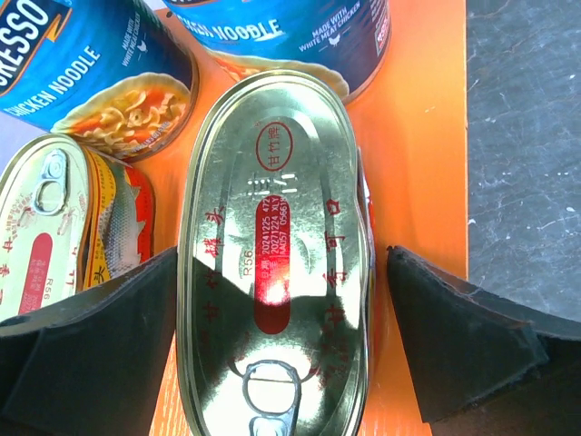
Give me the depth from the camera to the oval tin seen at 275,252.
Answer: About 0.128 m.
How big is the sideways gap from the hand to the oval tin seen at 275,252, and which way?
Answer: 0.004 m left.
